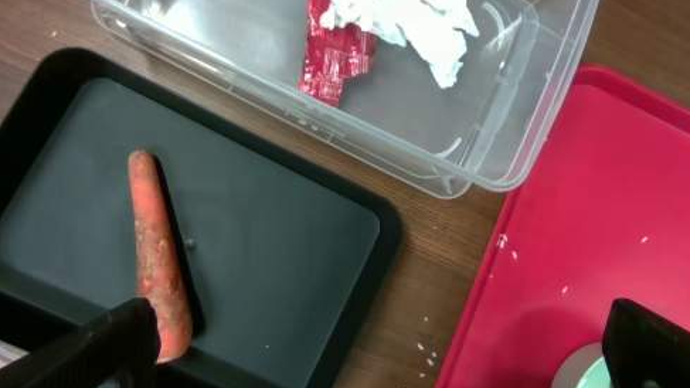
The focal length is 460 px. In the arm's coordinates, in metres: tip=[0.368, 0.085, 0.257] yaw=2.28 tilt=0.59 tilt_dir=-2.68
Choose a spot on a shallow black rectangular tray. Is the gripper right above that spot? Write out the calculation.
Shallow black rectangular tray: at (291, 234)
Going straight down, the gripper lands at: (326, 241)
Gap right in the picture: about -0.027 m
Gap up in the picture: about 0.005 m
Picture right, in the arm's axes = (cos(yaw), sin(yaw)) = (cos(2.28), sin(2.28)) = (-0.651, 0.759)
Picture up, in the arm's axes = (-sin(yaw), cos(yaw)) = (-0.759, -0.651)
Move = gap right * picture right + gap up * picture up = -0.027 * (-0.651, 0.759) + 0.005 * (-0.759, -0.651) = (0.014, -0.024) m
Target = tip + move = (0.368, 0.085) + (0.014, -0.024) = (0.382, 0.061) m
Distance to move = sqrt(0.014^2 + (-0.024)^2) = 0.028 m
Lined up (within 0.02 m)? 0.028 >= 0.02, so no
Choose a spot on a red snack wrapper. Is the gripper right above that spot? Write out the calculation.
Red snack wrapper: at (337, 47)
Going straight down, the gripper lands at: (326, 241)
Gap right in the picture: about 0.004 m
Gap up in the picture: about 0.146 m
Picture right, in the arm's axes = (cos(yaw), sin(yaw)) = (cos(2.28), sin(2.28)) = (-0.651, 0.759)
Picture up, in the arm's axes = (-sin(yaw), cos(yaw)) = (-0.759, -0.651)
Move = gap right * picture right + gap up * picture up = 0.004 * (-0.651, 0.759) + 0.146 * (-0.759, -0.651) = (-0.113, -0.092) m
Target = tip + move = (0.368, 0.085) + (-0.113, -0.092) = (0.255, -0.007) m
Distance to move = sqrt((-0.113)^2 + (-0.092)^2) = 0.146 m
Lined up (within 0.02 m)? 0.146 >= 0.02, so no
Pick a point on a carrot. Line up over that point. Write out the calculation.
Carrot: at (162, 288)
Going straight down, the gripper lands at: (326, 241)
Gap right in the picture: about -0.110 m
Gap up in the picture: about -0.030 m
Picture right, in the arm's axes = (cos(yaw), sin(yaw)) = (cos(2.28), sin(2.28)) = (-0.651, 0.759)
Picture up, in the arm's axes = (-sin(yaw), cos(yaw)) = (-0.759, -0.651)
Move = gap right * picture right + gap up * picture up = -0.110 * (-0.651, 0.759) + (-0.030) * (-0.759, -0.651) = (0.094, -0.064) m
Target = tip + move = (0.368, 0.085) + (0.094, -0.064) = (0.462, 0.021) m
Distance to move = sqrt(0.094^2 + (-0.064)^2) = 0.114 m
Lined up already (within 0.02 m)? 0.114 >= 0.02, so no
